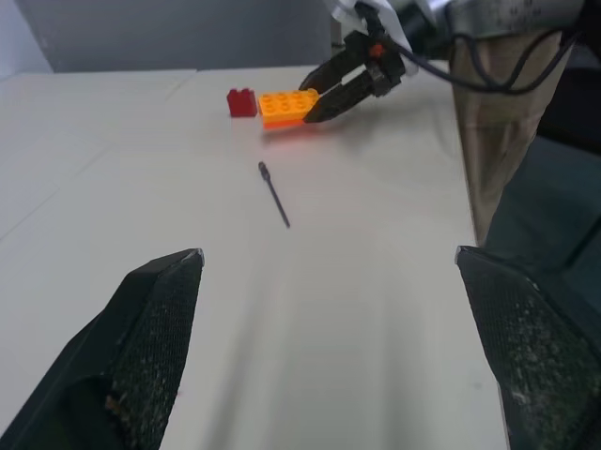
What's the depth to pixel (x=43, y=27) in cm?
Answer:
~69.7 centimetres
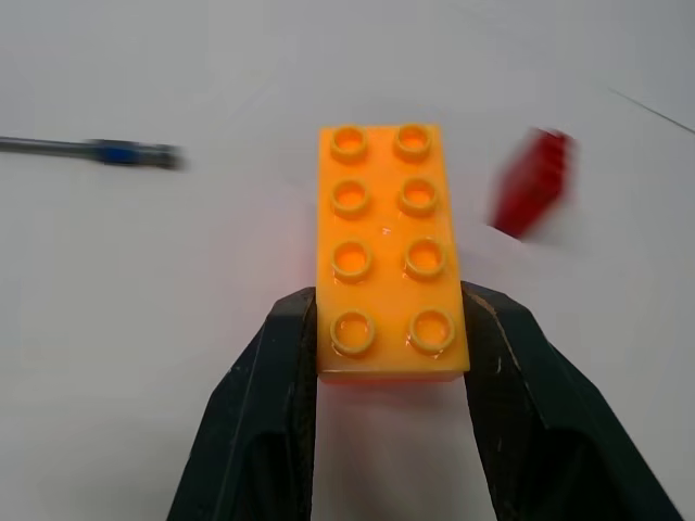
What's the depth to pixel (x=426, y=175) in cm?
Answer:
~10.0 centimetres
